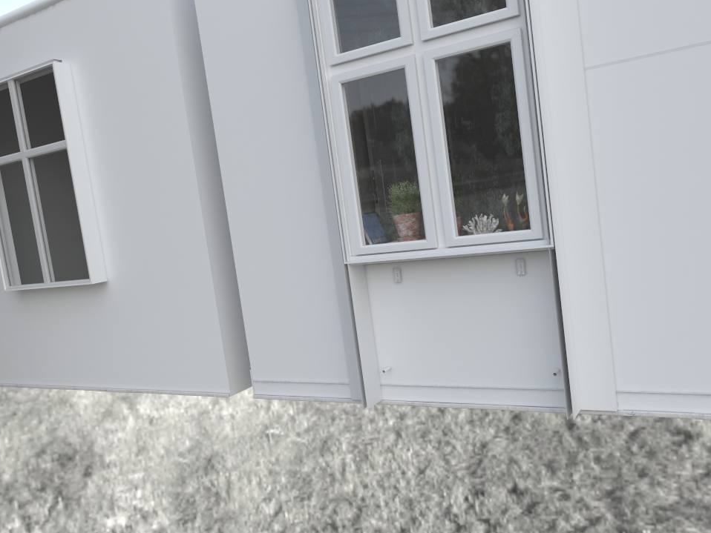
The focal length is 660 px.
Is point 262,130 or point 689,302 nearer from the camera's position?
point 689,302

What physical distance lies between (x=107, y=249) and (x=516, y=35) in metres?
3.14

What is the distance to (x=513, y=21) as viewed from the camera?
9.46ft

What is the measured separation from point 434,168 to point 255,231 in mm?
1267

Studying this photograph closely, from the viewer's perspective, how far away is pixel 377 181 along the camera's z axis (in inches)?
132

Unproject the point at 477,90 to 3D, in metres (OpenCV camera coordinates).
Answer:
(0.56, -0.81, 3.01)

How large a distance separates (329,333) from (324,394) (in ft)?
1.24

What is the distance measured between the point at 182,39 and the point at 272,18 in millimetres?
750

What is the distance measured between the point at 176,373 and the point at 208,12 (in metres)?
2.32

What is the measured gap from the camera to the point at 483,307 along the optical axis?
10.7ft

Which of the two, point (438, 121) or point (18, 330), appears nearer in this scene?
point (438, 121)

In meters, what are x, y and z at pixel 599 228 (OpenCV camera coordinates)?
(1.09, -0.17, 2.93)

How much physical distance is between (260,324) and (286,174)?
0.94 m

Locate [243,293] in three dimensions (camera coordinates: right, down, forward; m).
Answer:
(-0.69, 0.16, 4.05)

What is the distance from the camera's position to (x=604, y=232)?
2.93m

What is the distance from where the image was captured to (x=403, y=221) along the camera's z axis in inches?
130

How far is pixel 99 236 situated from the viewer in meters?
4.64

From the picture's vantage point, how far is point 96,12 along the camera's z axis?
433 centimetres

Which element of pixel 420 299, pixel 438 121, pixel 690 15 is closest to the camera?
pixel 690 15

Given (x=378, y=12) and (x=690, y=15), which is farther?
(x=378, y=12)

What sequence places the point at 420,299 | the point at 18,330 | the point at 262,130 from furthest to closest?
the point at 18,330, the point at 262,130, the point at 420,299

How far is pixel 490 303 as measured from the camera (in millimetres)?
3255

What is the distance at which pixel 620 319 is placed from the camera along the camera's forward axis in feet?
9.70
